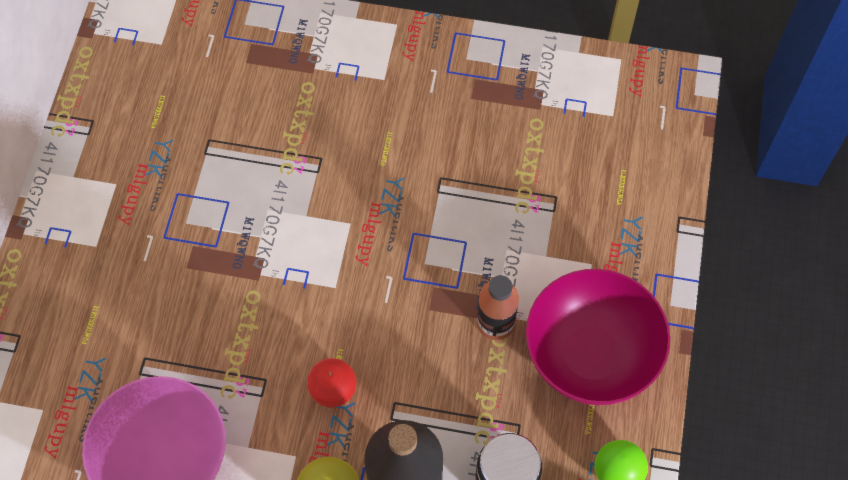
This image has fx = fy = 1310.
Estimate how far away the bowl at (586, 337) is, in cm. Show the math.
True size ~ 18.6 cm
Edge pixels: (526, 337), (669, 337)
Size in the image = 669 - 526 = 143 px
Distance = focal length * true size / size in the image = 1310 * 18.6 / 143 = 170.4 cm
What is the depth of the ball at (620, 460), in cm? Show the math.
True size ~ 6.3 cm
Edge pixels: (595, 460), (646, 460)
Size in the image = 646 - 595 = 51 px
Distance = focal length * true size / size in the image = 1310 * 6.3 / 51 = 161.8 cm
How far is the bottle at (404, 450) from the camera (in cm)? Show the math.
True size ~ 8.4 cm
Edge pixels: (365, 450), (441, 450)
Size in the image = 441 - 365 = 76 px
Distance = focal length * true size / size in the image = 1310 * 8.4 / 76 = 144.8 cm
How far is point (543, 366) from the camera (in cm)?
171.8
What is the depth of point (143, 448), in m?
1.696
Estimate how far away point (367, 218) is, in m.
1.843
